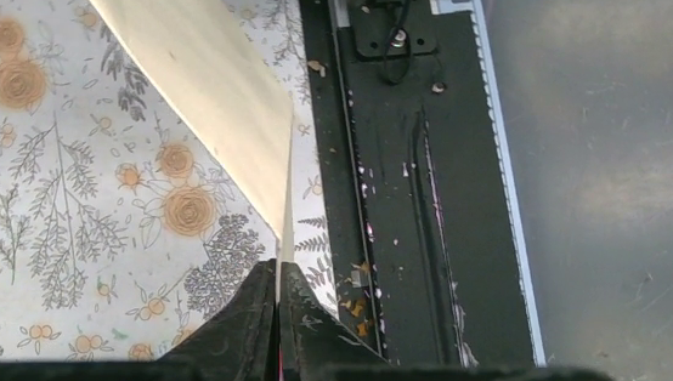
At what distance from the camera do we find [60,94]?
40.0 cm

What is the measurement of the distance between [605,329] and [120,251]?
395 mm

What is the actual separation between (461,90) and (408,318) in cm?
19.6

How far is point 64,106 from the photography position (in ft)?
1.311

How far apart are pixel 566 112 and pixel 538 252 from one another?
0.413ft

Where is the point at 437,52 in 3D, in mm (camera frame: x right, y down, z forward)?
(85, -117, 457)

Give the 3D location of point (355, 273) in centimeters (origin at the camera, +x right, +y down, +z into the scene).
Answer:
(1.4, 6.8, 43.1)

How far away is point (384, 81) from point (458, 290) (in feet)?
0.597

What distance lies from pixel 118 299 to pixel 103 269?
0.025 m

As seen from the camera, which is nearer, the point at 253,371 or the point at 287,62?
the point at 253,371

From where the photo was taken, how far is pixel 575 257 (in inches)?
17.72

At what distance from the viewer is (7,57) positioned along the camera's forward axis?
39.8 centimetres

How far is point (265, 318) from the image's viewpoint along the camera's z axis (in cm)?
9.8

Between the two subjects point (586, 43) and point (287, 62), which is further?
point (586, 43)

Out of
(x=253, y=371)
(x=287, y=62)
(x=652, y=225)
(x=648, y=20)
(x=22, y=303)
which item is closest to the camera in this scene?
(x=253, y=371)

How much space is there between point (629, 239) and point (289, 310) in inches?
17.31

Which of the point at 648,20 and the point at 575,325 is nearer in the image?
the point at 575,325

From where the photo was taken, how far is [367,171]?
0.433 m

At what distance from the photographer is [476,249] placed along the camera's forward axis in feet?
1.428

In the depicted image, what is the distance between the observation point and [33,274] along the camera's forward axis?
374 mm

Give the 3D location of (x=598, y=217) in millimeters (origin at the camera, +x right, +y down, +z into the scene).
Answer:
(218, 23, 460)

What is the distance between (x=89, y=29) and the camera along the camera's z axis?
0.413 metres

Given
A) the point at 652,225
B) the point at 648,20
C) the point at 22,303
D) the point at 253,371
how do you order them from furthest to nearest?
the point at 648,20
the point at 652,225
the point at 22,303
the point at 253,371
